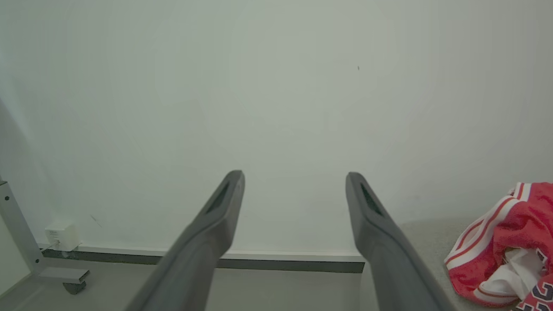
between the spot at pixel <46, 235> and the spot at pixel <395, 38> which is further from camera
The spot at pixel <46, 235>.
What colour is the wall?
The wall is white.
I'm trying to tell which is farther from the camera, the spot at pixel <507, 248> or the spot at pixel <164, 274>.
The spot at pixel <507, 248>.
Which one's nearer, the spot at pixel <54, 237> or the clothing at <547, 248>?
The clothing at <547, 248>.
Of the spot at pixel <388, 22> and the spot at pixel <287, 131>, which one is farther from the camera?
The spot at pixel <287, 131>.
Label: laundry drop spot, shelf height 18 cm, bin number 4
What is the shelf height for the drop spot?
18 cm
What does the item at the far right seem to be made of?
It seems to be made of fabric.
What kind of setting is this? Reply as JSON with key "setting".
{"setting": "indoors"}
